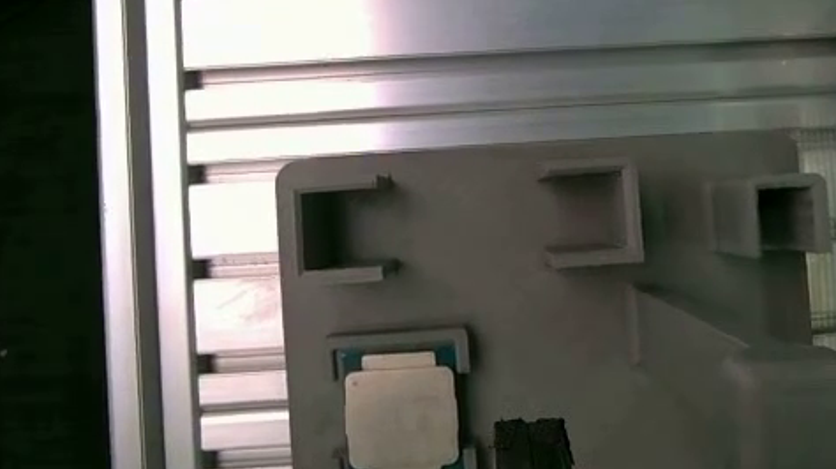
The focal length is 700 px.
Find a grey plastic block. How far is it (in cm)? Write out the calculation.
Position in the image: (746, 223)
Endpoints: (710, 221), (828, 210)
Span in pixels = √((828 − 710)² + (221 − 210)²) = 119 px
Physical span ≈ 4.6 cm
Depth = focal length × physical span ÷ span in pixels = 700 × 4.6 ÷ 119 = 27.1 cm
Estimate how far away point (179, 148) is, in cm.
29.3
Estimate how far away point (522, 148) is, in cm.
29.0
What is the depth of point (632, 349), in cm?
28.7
